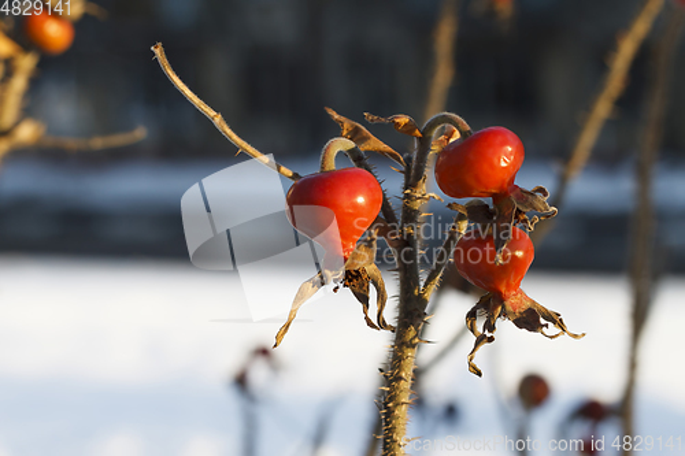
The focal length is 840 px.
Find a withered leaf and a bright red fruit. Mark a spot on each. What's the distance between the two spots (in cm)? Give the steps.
Withered leaf: at (363, 137), depth ≈ 19.3 cm
Bright red fruit: at (341, 204), depth ≈ 18.7 cm
Difference across the image ≈ 1.6 cm
Depth difference = 19.3 − 18.7 = 0.6 cm
Straight-line distance = √(difference across the image² + depth difference²) = √(1.6² + 0.6²) = 1.7 cm
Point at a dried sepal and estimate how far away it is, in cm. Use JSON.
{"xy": [515, 315], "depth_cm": 19.4}
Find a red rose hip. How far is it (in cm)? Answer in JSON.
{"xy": [480, 165], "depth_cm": 19.0}
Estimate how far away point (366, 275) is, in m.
0.196
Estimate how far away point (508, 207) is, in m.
0.193
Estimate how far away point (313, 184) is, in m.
0.189
